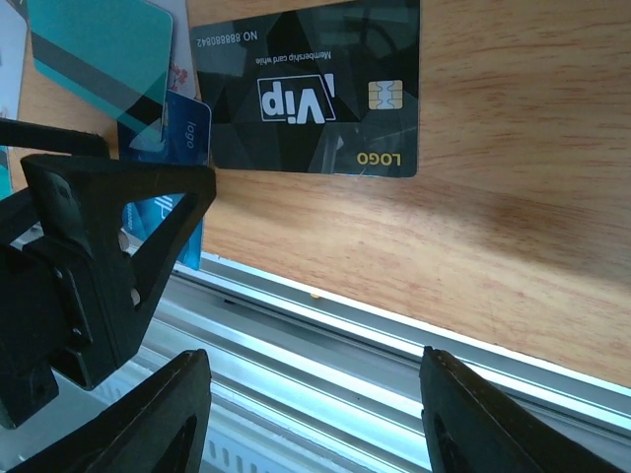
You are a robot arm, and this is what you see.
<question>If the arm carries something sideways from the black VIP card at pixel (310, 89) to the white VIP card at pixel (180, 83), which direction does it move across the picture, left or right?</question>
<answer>Left.</answer>
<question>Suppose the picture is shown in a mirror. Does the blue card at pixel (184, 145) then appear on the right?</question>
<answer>Yes.</answer>
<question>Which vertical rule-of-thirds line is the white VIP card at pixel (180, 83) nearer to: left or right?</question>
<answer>Left.</answer>
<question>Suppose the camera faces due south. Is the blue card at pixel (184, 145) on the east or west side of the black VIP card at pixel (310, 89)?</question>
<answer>East.</answer>
